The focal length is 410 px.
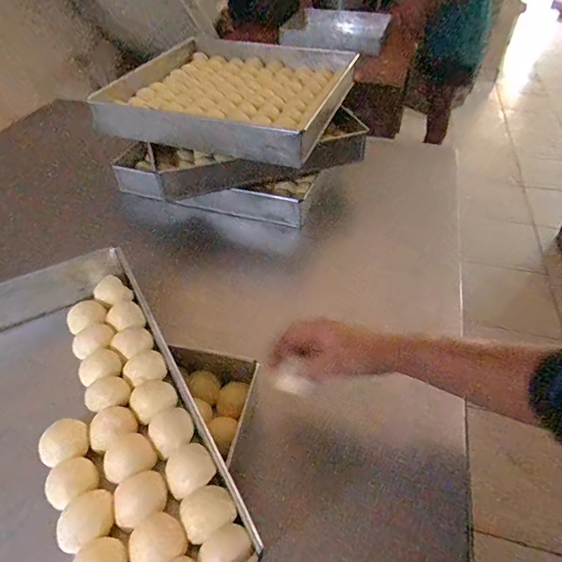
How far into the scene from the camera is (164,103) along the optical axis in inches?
31.95

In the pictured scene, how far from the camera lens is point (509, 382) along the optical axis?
408mm

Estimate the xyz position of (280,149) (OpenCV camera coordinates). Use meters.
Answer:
(-0.001, -0.217, 0.678)

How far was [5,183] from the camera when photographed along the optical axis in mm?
875

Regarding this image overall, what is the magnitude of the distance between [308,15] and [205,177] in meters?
1.70

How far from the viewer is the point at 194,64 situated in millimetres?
1000

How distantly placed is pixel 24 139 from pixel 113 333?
595 millimetres

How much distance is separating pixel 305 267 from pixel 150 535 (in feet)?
1.91

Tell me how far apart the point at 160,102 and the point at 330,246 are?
0.44 m

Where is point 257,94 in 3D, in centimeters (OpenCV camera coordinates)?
(-4.9, -38.7, 85.7)

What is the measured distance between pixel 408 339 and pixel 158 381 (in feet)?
0.88

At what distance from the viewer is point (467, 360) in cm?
42.1

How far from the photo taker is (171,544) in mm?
334

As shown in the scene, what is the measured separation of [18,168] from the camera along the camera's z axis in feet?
2.86

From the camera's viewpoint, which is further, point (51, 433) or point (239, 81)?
point (239, 81)

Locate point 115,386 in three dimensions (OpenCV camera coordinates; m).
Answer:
(-0.176, 0.111, 0.437)

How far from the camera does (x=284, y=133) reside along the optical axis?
0.65 m

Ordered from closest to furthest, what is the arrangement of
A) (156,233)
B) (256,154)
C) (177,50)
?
1. (256,154)
2. (156,233)
3. (177,50)

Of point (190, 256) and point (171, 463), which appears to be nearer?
point (171, 463)

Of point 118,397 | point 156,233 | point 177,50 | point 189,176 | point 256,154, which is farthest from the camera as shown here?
point 177,50

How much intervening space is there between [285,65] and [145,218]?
1.580 feet

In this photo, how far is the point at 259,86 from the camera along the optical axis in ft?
2.93

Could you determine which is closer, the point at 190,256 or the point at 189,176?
the point at 189,176
